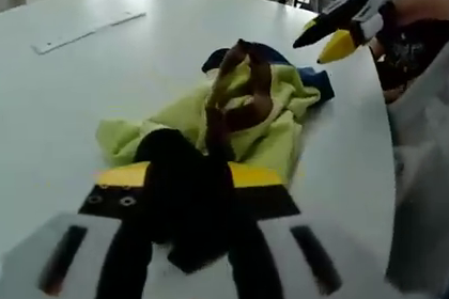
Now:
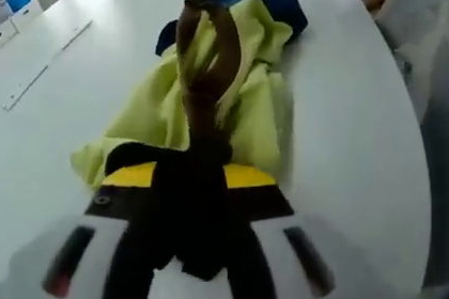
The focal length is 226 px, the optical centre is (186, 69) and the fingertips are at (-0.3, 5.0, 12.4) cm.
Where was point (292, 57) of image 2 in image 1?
[313, 117]
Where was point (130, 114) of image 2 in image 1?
[176, 111]
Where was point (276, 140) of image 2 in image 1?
[286, 173]
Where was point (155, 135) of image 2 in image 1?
[191, 134]
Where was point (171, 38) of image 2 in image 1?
[217, 63]
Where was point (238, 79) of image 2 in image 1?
[270, 118]
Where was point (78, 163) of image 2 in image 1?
[105, 132]
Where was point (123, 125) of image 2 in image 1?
[168, 116]
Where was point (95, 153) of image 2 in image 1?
[130, 128]
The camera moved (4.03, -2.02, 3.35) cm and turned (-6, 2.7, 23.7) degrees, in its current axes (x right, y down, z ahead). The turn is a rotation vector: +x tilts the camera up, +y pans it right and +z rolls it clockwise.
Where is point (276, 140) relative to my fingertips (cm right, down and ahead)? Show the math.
In image 1: (286, 173)
Lens distortion: significant, but it mostly cancels in the depth
Without the rotation = (286, 173) rotated by (6, -2.7, -23.7) degrees = (298, 101)
Shift in y = 101 - 140 = -39 px
Pixels from centre = 101 - 69 = 32 px
Depth = (focal length * move down - pixels from centre * move ahead) / shift = (226 * (-2.02) - 32 * 3.35) / (-39) = (-456.52 - 107.2) / (-39) = -563.72 / (-39) = 14.5 cm
Right of the camera ~ 6.4 cm
Down from the camera ~ 5.0 cm
From the fingertips = (right, down, depth) - fingertips = (6.4, 5.0, 14.5) - (-0.3, 5.0, 12.4) = (6.7, 0.0, 2.1) cm
Between the fingers? no
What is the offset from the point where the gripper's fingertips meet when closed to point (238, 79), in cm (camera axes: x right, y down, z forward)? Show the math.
In image 1: (270, 118)
Lens distortion: too large to triangulate
Depth by eye ~ 16.5 cm
Right of the camera = (x - centre x) * depth / focal length = (238 - 186) * 16.5 / 226 = 3.8 cm
Down from the camera = (y - centre y) * depth / focal length = (79 - 69) * 16.5 / 226 = 0.7 cm
From the fingertips = (right, down, depth) - fingertips = (3.8, 0.7, 16.5) - (-0.3, 5.0, 12.4) = (4.1, -4.3, 4.1) cm
Between the fingers? no
